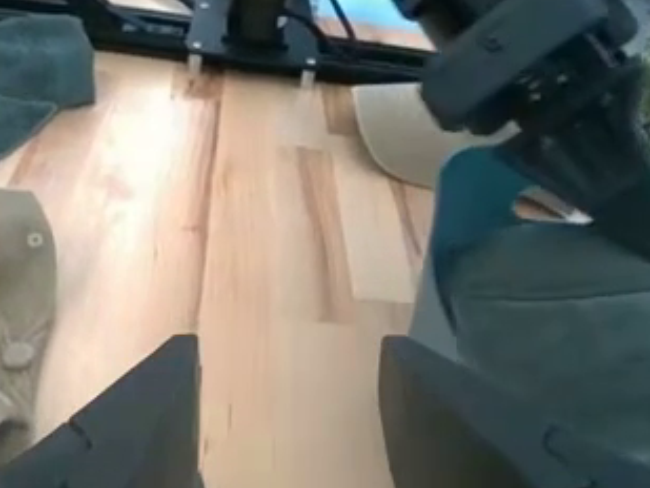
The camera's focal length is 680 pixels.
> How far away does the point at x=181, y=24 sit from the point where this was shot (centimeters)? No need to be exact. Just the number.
66
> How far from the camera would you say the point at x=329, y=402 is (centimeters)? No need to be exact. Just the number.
35
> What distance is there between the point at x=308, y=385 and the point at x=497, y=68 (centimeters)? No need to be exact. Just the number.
20
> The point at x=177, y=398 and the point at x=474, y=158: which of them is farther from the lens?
point at x=474, y=158
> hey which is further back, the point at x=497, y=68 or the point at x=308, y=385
point at x=308, y=385
